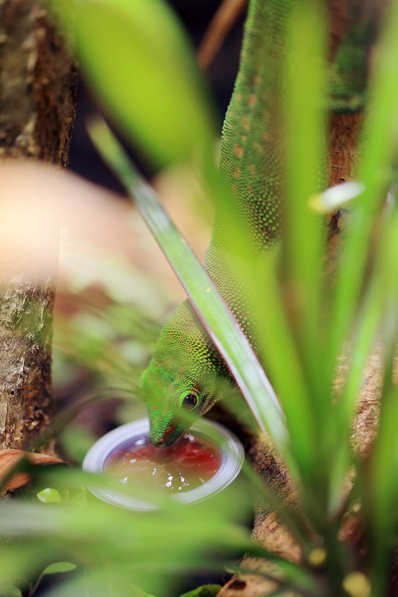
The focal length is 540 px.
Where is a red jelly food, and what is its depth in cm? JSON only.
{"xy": [166, 464], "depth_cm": 13.9}
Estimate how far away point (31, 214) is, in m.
0.109
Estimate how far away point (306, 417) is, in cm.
8.0
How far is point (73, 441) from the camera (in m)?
0.160
